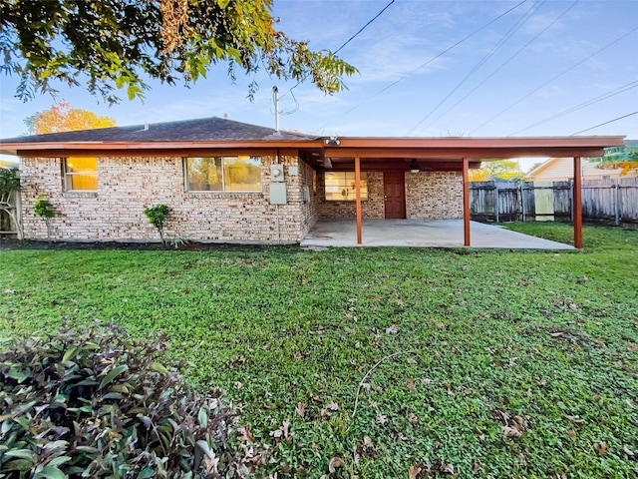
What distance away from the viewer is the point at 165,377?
1.58 metres

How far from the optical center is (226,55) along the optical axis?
122 inches

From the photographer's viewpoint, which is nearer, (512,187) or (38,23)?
(38,23)

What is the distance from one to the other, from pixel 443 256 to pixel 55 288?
6661mm

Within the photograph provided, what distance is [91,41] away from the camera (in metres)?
2.95

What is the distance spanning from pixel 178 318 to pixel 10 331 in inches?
61.9

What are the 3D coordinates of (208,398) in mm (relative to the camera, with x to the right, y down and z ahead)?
(-738, 1065, 2285)

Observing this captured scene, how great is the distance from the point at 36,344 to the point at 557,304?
200 inches

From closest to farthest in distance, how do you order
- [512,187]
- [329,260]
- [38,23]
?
[38,23], [329,260], [512,187]

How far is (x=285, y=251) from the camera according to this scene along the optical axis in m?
7.82

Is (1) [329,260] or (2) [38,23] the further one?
(1) [329,260]

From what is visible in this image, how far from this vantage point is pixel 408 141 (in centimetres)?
794

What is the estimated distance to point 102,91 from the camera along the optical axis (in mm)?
3506

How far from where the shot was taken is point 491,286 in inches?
198

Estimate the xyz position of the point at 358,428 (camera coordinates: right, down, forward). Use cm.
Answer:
(26, 123, 222)

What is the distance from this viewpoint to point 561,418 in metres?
2.27

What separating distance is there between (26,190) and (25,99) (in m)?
7.69

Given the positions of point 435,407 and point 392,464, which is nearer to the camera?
point 392,464

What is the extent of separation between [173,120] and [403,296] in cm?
1112

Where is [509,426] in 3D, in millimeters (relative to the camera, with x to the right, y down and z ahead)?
(1237, 1211, 2211)

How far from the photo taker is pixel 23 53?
2607 millimetres

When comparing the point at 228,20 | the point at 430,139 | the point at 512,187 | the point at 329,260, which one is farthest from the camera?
the point at 512,187

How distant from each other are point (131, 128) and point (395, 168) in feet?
33.4
